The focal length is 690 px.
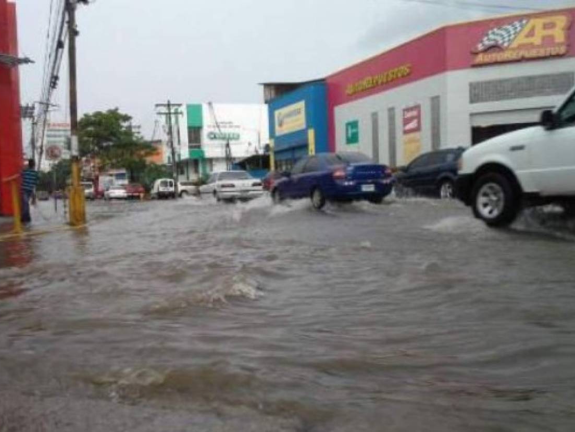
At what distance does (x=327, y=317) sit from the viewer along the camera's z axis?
4.87 meters

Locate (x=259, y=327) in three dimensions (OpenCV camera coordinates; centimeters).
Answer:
(-19, 75, 467)

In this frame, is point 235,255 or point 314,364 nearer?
point 314,364

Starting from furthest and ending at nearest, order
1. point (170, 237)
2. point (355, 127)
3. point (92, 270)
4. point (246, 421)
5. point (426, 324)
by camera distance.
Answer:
1. point (355, 127)
2. point (170, 237)
3. point (92, 270)
4. point (426, 324)
5. point (246, 421)

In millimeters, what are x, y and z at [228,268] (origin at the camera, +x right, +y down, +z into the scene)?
(-612, 542, 7185)

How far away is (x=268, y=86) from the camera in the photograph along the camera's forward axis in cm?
5542

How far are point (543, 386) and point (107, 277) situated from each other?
4813 millimetres

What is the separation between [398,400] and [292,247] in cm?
562

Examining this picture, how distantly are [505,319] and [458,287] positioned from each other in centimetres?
99

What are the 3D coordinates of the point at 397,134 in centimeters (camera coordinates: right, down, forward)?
(489, -359, 3090)

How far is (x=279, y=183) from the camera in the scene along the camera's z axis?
18.0m

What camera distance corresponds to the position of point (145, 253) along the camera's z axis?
897 centimetres

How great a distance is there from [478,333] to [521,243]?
3.77m

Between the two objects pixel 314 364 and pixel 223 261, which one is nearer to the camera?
pixel 314 364

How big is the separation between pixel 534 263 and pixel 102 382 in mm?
4346

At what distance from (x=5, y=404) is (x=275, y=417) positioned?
4.40 ft

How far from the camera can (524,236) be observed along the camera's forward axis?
8.29m

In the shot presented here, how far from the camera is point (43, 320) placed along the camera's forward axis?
519 centimetres

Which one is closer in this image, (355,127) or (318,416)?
(318,416)

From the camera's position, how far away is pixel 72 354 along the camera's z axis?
418 cm

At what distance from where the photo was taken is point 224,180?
1020 inches

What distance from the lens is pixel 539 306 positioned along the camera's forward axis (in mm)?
4797

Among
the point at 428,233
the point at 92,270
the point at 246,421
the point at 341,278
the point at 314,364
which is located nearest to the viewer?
the point at 246,421
